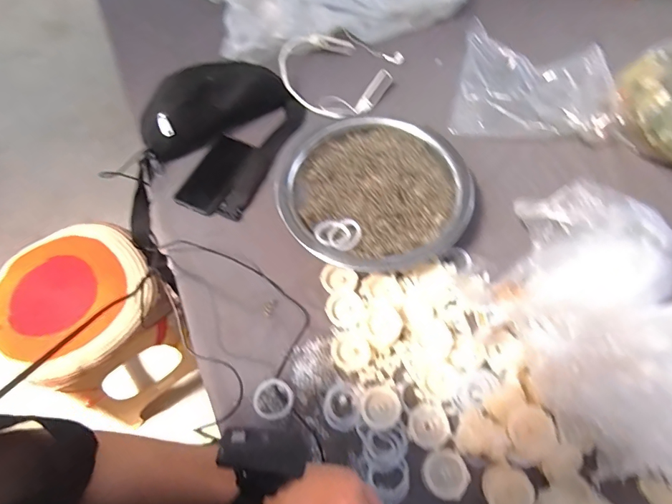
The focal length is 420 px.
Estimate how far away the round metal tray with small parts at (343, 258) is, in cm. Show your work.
Edges: (275, 195), (475, 195)
True size ≈ 33.1 cm
Size in the image = 475 − 275 = 200 px
Depth = focal length × true size ÷ size in the image = 420 × 33.1 ÷ 200 = 69.5 cm
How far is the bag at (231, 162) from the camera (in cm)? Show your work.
Edges: (264, 67), (176, 202)
True size ≈ 29.3 cm
Size in the image = √((264 − 176)² + (202 − 67)²) = 161 px
Depth = focal length × true size ÷ size in the image = 420 × 29.3 ÷ 161 = 76.4 cm
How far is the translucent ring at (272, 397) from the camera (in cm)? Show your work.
Edges: (274, 377), (274, 421)
True size ≈ 6.1 cm
Size in the image = 421 − 377 = 44 px
Depth = focal length × true size ÷ size in the image = 420 × 6.1 ÷ 44 = 58.2 cm
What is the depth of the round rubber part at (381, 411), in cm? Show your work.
Edges: (381, 385), (381, 431)
True size ≈ 6.2 cm
Size in the image = 431 − 385 = 46 px
Depth = focal length × true size ÷ size in the image = 420 × 6.2 ÷ 46 = 56.6 cm
